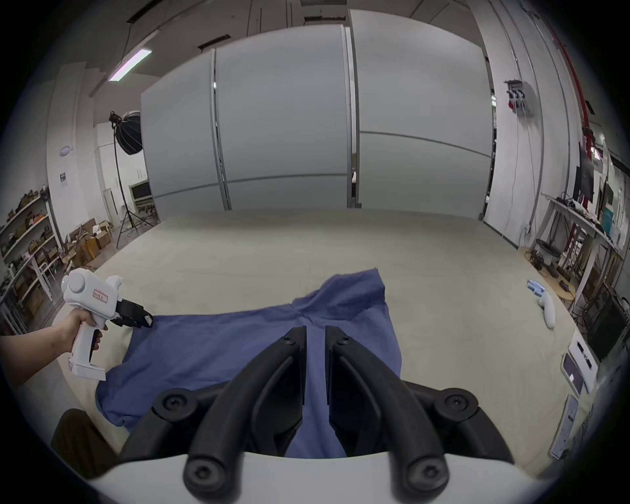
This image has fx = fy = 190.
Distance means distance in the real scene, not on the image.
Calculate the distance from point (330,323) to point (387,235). 44.1 centimeters
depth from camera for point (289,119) 106.0 centimeters
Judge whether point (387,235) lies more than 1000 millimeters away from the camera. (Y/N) N
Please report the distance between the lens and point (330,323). 34.0 centimeters
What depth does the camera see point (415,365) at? 24.9 centimeters
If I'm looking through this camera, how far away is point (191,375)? 23.7 centimeters
